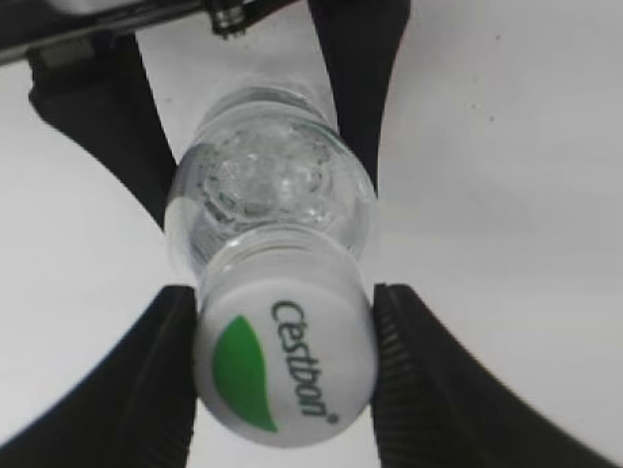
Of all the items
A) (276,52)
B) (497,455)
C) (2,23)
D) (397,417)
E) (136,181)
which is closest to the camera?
(497,455)

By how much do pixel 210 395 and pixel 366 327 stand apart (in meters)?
0.027

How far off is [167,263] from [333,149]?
13.8 cm

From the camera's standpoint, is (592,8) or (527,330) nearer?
(592,8)

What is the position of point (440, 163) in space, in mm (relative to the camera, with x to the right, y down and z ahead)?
(55, -30, 281)

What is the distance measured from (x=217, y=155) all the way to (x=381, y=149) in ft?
0.418

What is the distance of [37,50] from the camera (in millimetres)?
166

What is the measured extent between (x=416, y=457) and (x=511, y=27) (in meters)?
0.219

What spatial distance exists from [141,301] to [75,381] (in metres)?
0.047

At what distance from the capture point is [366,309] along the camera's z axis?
0.361 feet

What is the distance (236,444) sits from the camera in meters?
0.308

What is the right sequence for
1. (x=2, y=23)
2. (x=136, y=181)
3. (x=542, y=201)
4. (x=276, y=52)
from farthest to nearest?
(x=542, y=201) → (x=276, y=52) → (x=136, y=181) → (x=2, y=23)

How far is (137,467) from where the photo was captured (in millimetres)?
79

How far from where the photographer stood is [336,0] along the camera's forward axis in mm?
170

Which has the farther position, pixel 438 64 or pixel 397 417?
pixel 438 64

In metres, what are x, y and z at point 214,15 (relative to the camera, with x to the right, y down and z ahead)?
(-0.022, -0.051, 0.152)

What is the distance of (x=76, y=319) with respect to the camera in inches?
11.17

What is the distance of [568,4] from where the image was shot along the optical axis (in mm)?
268

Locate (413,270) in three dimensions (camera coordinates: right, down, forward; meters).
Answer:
(0.045, 0.016, 0.294)

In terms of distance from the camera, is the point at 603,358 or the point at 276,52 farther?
the point at 603,358

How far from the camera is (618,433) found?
32.9 cm

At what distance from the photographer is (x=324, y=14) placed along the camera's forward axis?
17.1cm

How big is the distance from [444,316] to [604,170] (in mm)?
93
